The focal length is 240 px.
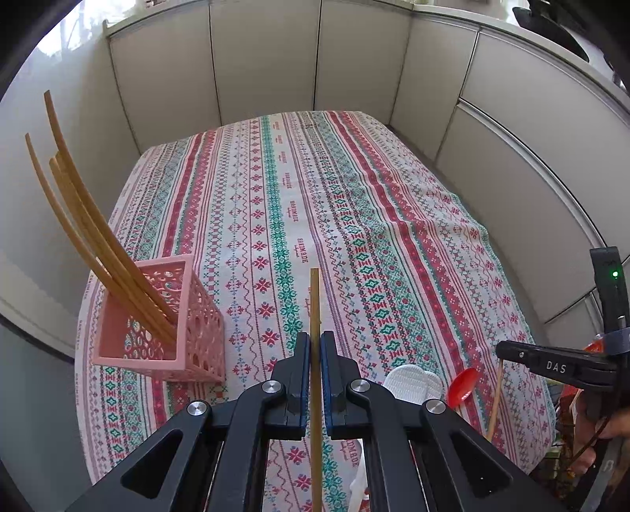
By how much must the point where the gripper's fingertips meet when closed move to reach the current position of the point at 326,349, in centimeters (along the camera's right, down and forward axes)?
(0.4, -0.3, -2.9)

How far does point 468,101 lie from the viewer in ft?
1.75

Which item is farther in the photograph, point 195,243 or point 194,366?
point 195,243

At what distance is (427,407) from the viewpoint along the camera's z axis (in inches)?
2.40

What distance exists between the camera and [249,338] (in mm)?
224

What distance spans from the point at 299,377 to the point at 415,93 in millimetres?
1151

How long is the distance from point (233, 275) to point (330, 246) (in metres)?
0.12

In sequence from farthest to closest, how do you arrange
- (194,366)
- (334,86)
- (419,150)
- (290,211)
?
(419,150) → (334,86) → (290,211) → (194,366)

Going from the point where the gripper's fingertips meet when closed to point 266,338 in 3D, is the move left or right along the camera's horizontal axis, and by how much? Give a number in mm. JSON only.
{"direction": "left", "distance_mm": 48}

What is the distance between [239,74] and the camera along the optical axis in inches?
25.71

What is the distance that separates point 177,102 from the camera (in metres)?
0.66

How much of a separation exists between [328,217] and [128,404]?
333 millimetres

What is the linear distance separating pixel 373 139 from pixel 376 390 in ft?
1.67

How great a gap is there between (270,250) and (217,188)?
156mm

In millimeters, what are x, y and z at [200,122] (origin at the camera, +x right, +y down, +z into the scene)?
(-484, -643, 776)

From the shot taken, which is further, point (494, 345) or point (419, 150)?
point (419, 150)

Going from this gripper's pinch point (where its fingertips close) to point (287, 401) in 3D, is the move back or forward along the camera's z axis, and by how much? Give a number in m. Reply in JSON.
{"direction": "back", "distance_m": 0.058}

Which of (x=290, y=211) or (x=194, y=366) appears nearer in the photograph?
(x=194, y=366)

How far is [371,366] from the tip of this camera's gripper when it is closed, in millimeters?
114

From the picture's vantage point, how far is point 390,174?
376 millimetres

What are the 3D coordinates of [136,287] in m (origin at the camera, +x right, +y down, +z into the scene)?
(-0.130, 0.008, 0.141)

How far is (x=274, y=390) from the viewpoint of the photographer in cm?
7.3

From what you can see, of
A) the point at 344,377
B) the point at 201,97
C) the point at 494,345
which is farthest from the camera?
the point at 201,97

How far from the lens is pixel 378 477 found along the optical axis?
4.1 cm

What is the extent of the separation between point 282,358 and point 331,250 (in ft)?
0.44

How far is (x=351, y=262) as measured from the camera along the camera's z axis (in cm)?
27.5

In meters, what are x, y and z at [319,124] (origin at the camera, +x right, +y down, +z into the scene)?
(0.007, -0.337, 0.462)
